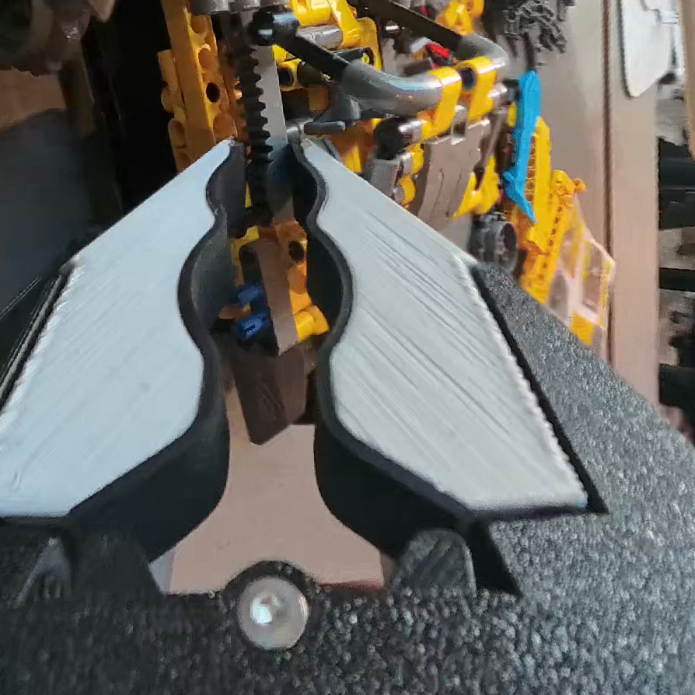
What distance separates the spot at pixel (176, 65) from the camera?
roughly 13.5 centimetres
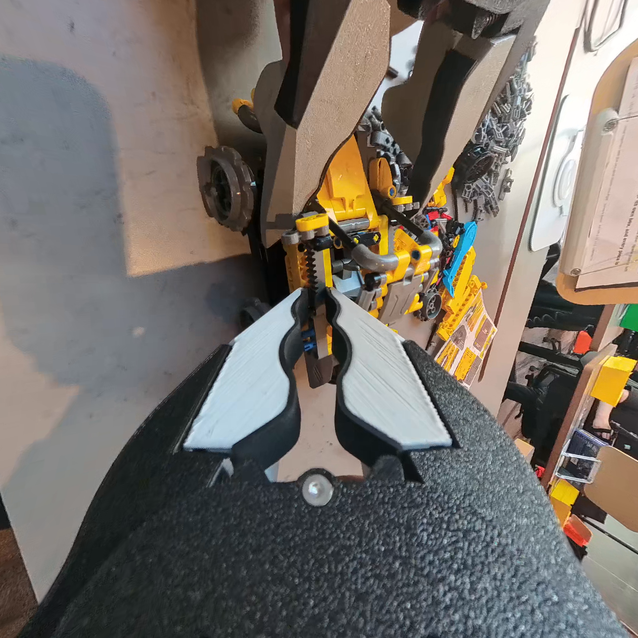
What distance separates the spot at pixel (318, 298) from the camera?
roughly 14.1 centimetres
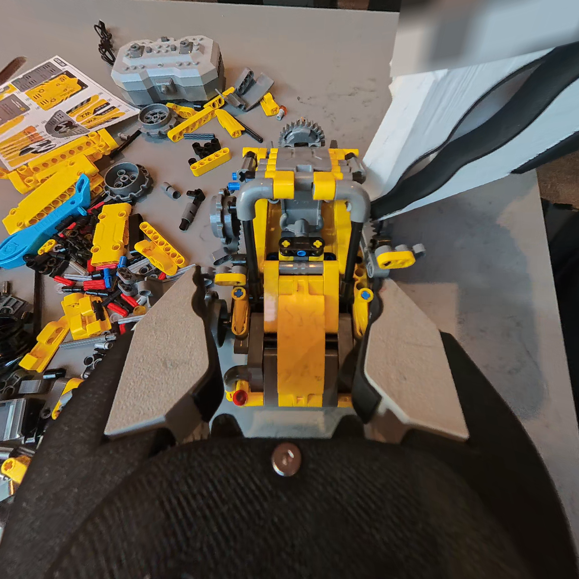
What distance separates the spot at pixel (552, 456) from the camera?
roughly 13.7 centimetres
